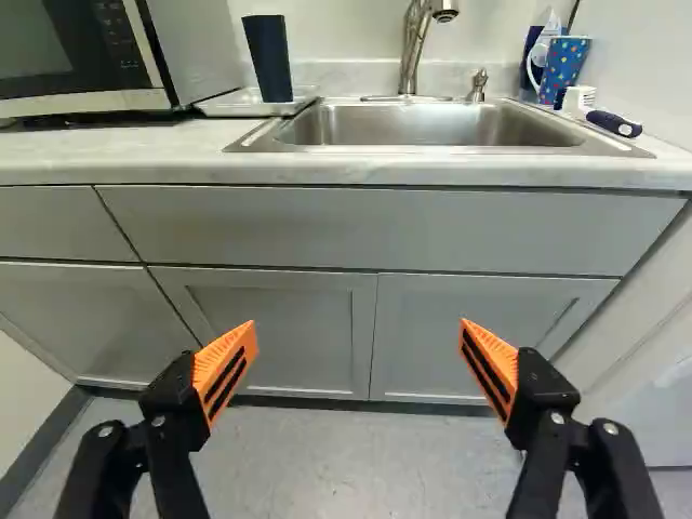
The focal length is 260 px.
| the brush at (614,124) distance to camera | 17.4 in |
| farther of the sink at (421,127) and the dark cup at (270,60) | The sink |
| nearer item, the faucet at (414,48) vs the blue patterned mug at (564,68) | The blue patterned mug |
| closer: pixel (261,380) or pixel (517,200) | Pixel (517,200) |
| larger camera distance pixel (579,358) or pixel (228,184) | Pixel (579,358) |
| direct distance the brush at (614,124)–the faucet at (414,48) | 21.1 in |
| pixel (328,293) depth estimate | 21.0 in |
